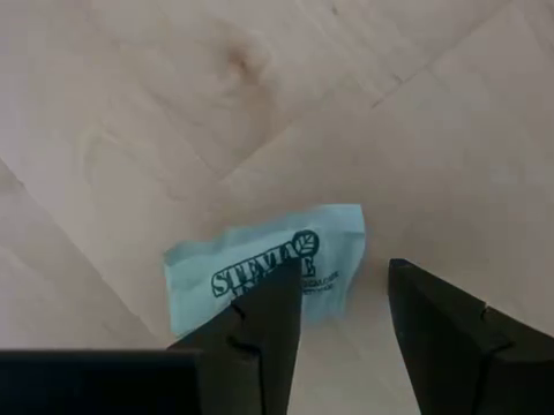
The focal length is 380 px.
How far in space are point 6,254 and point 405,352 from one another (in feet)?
0.347

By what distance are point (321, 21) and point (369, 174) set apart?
0.130ft

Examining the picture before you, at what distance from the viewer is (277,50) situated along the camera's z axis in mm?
91

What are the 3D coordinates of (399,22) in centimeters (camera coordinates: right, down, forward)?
(3.0, -4.5, 8.9)

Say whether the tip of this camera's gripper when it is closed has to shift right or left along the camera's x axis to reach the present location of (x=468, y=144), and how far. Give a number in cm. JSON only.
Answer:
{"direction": "right", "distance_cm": 3.1}

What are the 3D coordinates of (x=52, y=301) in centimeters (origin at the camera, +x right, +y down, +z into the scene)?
(-6.0, 2.5, 10.4)

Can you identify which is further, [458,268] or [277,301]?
[458,268]

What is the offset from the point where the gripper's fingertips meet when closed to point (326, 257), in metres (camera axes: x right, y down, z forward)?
(-0.006, -0.005, -0.009)

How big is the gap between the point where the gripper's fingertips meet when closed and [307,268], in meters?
0.014

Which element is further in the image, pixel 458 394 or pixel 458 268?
pixel 458 268

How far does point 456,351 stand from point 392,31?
74mm

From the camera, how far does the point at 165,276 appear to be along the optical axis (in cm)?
10.2

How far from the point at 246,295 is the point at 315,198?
0.105ft

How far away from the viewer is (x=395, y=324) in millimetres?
97

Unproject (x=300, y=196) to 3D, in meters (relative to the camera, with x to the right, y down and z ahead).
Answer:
(0.006, -0.003, 0.097)

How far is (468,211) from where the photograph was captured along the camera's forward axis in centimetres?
9.6

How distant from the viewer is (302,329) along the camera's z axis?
10.3 cm

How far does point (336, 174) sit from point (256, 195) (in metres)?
0.021

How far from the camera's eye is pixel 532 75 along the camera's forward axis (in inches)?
3.54

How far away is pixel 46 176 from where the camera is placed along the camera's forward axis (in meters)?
0.098

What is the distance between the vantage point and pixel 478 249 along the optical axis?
98 mm

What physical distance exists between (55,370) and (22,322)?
8.5 centimetres

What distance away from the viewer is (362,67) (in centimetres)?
9.1

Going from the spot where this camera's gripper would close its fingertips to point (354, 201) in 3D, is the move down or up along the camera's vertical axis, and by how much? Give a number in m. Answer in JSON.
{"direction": "up", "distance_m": 0.021}
